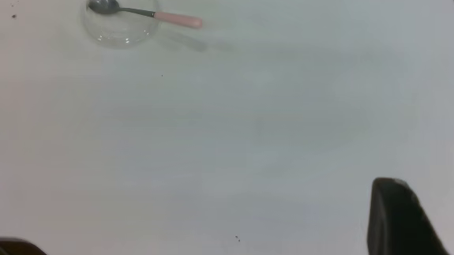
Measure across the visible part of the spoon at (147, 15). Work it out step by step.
Real size ≈ 12.8 cm
Edge pixels: (88, 0), (196, 28)
Size in pixels = √((196 − 88)² + (28 − 0)²) = 112 px
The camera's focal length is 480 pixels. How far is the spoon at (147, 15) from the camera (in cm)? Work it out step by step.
Depth = focal length × real size ÷ size in pixels = 480 × 12.8 ÷ 112 = 54.9 cm
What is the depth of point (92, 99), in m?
0.503
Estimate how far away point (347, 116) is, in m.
0.508
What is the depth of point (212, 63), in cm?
53.0
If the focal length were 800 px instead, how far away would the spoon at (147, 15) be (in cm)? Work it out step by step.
Depth = focal length × real size ÷ size in pixels = 800 × 12.8 ÷ 112 = 91.4 cm
